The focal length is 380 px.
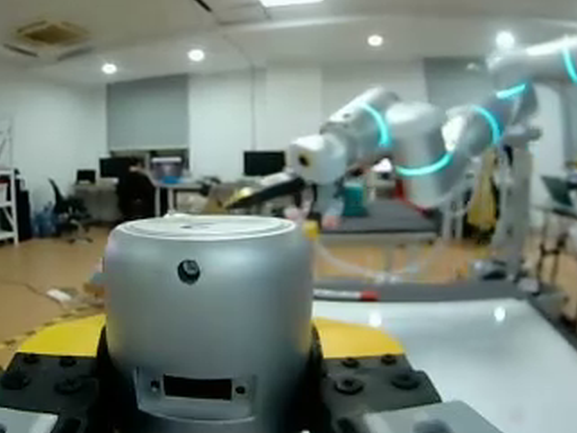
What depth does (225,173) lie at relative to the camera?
16.664ft

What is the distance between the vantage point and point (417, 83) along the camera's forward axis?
460.6 centimetres

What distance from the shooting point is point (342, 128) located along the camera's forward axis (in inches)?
24.93

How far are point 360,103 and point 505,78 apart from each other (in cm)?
32.2

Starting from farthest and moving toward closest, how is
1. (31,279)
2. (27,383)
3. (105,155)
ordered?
1. (105,155)
2. (31,279)
3. (27,383)

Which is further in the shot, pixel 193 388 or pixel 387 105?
pixel 387 105

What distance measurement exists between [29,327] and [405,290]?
2.267 m

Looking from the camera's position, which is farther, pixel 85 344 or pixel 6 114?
pixel 6 114

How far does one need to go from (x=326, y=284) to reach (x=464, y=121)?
0.474 metres

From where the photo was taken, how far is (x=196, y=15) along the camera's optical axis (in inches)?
135.56

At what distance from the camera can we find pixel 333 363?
3.28 inches

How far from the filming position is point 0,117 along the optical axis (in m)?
3.776

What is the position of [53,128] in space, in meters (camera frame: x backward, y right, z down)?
(-4.634, -3.375, -1.203)

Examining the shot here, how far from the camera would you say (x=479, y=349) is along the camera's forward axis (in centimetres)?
53.3

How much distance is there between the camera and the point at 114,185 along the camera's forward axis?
513.6cm

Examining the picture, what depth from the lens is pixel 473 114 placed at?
0.654 m

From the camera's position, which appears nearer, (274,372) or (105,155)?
(274,372)

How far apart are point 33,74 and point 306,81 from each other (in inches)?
151.63

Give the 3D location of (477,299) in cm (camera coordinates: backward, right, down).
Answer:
(-74.3, 41.1, 18.9)

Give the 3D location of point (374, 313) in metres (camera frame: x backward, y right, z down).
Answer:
(-0.720, 0.172, 0.191)

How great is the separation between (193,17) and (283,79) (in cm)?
165.3

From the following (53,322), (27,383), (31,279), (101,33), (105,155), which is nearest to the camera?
(27,383)

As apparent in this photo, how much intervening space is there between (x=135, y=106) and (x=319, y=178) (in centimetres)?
536.5
